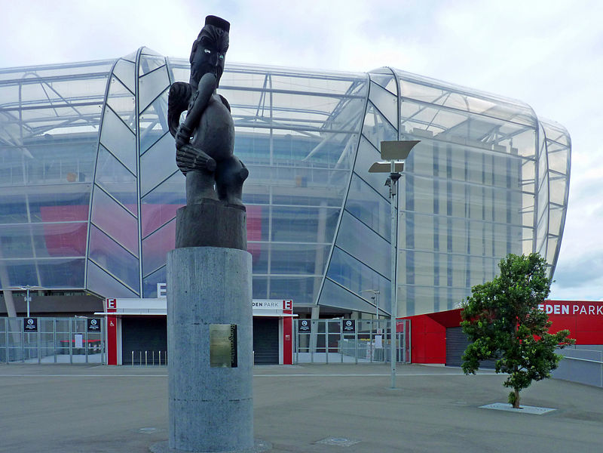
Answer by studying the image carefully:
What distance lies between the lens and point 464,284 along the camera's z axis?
148 feet

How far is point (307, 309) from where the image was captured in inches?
2000

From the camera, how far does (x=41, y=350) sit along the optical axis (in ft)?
127

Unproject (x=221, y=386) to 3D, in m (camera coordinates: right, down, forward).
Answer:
(-1.18, 2.37, 9.34)

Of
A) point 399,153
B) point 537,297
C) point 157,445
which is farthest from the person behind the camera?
point 399,153

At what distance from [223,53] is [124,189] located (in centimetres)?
3128

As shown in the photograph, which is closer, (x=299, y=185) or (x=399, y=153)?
(x=399, y=153)

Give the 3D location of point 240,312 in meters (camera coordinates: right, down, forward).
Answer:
(-0.94, 1.33, 9.72)

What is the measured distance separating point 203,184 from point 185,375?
3.00 m

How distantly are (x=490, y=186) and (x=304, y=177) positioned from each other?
14.4 metres

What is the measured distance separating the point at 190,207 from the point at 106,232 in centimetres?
3194

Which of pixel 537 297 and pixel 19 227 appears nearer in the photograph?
pixel 537 297

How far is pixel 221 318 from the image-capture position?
31.1 feet

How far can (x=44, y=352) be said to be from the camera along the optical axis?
39.6 m

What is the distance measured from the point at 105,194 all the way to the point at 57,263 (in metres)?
5.67

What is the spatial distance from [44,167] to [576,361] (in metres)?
33.4

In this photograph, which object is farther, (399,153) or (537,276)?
(399,153)

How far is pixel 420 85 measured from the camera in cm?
4450

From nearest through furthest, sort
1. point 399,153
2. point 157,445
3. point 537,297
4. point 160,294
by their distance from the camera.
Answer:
1. point 157,445
2. point 537,297
3. point 399,153
4. point 160,294

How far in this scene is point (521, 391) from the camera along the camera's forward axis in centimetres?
1927

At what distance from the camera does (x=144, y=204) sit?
132 ft

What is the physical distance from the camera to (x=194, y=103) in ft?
34.1

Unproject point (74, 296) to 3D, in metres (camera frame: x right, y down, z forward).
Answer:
(-20.78, 6.40, 57.69)
